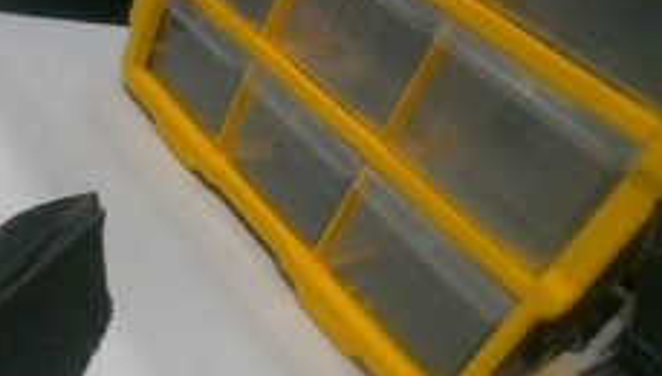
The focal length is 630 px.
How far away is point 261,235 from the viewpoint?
0.438m

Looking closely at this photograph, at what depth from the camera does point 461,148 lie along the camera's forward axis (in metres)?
0.339

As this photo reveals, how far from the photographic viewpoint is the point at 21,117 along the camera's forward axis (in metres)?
0.445

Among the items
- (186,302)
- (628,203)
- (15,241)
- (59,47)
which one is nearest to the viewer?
(15,241)

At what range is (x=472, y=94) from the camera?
331 mm

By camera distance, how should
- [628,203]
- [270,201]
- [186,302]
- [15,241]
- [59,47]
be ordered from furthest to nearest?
[59,47] → [270,201] → [186,302] → [628,203] → [15,241]

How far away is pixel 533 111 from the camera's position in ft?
0.998

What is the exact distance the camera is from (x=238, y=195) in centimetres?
45.1

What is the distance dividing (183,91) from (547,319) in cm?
32.5

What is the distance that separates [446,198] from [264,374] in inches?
5.56

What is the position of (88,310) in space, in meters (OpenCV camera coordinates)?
(-0.034, 0.017, 0.085)

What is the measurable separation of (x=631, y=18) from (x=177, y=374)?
0.277 metres

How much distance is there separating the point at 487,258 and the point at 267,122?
18.5cm

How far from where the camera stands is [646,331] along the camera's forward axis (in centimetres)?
9.0

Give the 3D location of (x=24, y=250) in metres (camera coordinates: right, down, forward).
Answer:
(-0.038, 0.008, 0.075)

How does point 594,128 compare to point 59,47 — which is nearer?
point 594,128

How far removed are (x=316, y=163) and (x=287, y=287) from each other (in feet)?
0.283

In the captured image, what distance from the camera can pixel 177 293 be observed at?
0.373 metres

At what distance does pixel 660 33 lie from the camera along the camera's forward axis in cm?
27.5

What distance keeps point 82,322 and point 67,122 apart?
0.420m

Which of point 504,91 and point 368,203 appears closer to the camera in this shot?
point 504,91

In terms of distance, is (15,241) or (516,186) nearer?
(15,241)

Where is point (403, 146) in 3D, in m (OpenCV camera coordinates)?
(0.041, -0.024, 0.363)
